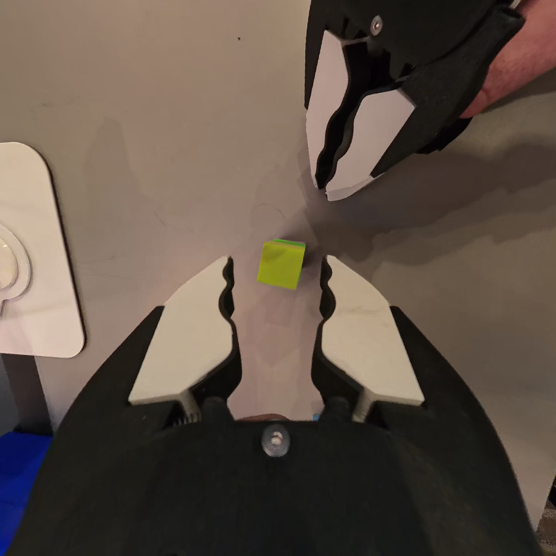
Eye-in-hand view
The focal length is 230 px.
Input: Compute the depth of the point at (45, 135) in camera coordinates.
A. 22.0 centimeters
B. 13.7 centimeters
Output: A.
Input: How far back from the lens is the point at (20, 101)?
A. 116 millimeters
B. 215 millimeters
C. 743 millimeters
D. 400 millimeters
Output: B.
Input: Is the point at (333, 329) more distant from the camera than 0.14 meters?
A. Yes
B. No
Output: B.
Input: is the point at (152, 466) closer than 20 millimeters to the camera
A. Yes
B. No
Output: B.
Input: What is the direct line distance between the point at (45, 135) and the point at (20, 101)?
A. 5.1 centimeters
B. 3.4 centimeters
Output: B.
